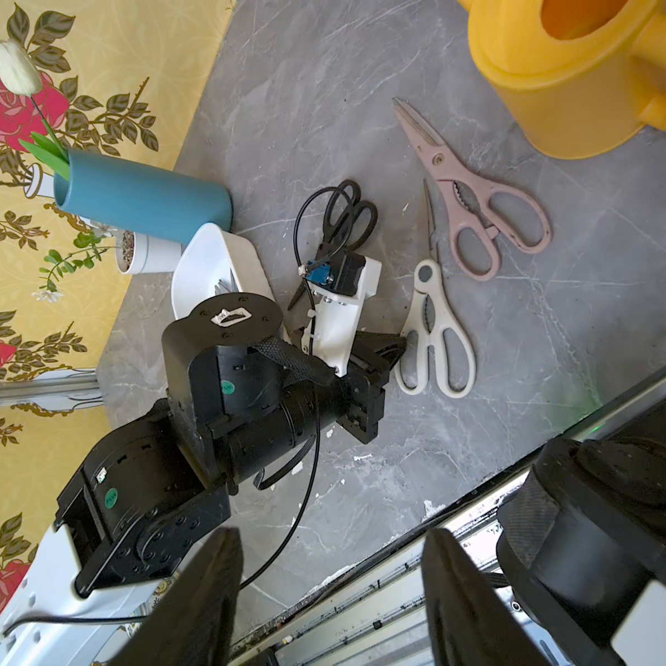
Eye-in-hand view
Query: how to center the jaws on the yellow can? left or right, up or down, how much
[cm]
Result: right by 12.7 cm / up by 11.7 cm
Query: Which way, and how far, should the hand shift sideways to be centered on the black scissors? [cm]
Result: right by 1.6 cm
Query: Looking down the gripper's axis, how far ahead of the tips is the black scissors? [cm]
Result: 37.5 cm
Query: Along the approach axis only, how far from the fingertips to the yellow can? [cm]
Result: 16.1 cm
